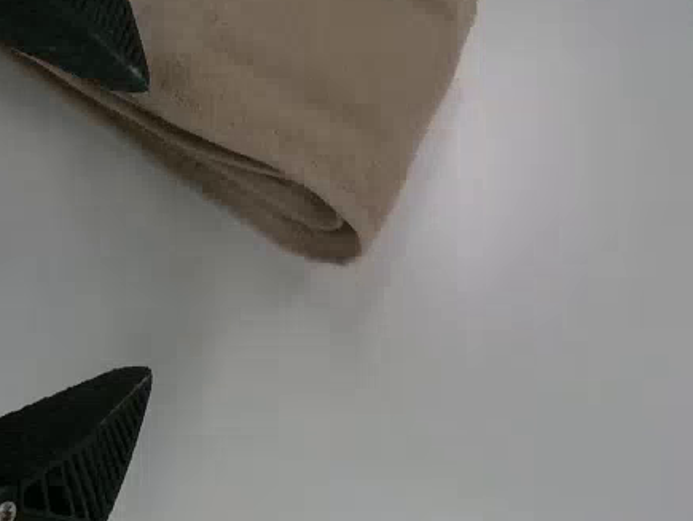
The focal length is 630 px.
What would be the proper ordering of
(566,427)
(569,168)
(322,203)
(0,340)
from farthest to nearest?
1. (569,168)
2. (566,427)
3. (322,203)
4. (0,340)

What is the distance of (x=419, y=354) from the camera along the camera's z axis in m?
0.302

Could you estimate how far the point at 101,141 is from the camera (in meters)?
0.262

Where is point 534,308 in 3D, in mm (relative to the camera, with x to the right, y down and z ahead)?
(105, 27, 345)

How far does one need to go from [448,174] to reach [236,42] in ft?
0.457

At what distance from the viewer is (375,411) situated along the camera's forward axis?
283 millimetres

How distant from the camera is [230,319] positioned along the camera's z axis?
0.268 metres

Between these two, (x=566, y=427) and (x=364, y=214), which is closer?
(x=364, y=214)

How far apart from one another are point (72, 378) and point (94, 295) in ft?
0.104

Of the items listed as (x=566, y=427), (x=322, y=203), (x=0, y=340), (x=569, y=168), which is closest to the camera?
(x=0, y=340)

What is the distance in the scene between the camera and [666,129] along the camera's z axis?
0.457 meters

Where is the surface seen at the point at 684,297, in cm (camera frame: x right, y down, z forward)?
(22.7, 2.5, 40.8)

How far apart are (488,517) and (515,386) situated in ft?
0.214

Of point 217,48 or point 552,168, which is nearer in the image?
point 217,48

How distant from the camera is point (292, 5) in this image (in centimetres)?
27.5

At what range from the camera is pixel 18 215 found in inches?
9.46

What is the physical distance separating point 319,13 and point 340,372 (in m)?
0.162

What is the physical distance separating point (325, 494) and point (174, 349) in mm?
85

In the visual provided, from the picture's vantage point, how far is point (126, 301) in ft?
0.822

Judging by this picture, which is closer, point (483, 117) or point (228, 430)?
point (228, 430)

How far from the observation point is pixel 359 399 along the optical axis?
0.281m

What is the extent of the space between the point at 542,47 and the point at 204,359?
0.313 metres

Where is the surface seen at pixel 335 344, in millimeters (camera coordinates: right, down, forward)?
(-5, 38, 284)
